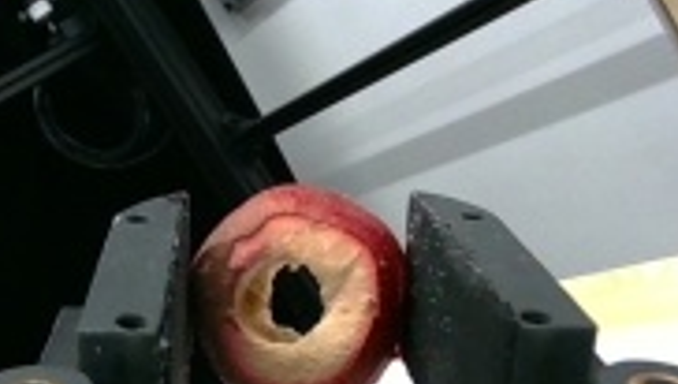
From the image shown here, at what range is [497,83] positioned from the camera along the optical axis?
5.374 ft

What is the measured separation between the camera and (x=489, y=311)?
7.9 cm

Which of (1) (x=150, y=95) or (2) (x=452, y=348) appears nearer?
(2) (x=452, y=348)

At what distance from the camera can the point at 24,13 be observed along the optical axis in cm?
151.2

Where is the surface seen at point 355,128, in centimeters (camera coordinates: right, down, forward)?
(3.1, -14.1, 184.0)

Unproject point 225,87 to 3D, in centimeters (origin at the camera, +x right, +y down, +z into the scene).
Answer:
(-25.2, -22.7, 175.9)

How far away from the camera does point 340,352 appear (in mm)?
95

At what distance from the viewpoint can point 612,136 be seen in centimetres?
157.4

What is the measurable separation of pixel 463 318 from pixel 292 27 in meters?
1.715

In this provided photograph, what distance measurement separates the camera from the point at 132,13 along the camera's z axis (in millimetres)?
1537

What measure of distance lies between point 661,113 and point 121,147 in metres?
1.006

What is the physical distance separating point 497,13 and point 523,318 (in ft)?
3.915

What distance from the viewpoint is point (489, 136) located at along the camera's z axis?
1692mm

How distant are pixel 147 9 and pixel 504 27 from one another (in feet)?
2.251

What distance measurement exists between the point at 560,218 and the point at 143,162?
848 mm

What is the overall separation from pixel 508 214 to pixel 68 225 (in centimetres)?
89.3

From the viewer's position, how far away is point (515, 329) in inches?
2.89

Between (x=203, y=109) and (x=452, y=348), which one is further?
(x=203, y=109)

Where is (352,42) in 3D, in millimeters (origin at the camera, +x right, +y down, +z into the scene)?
(21, -307, 1699)

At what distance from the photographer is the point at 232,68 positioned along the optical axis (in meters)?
1.791
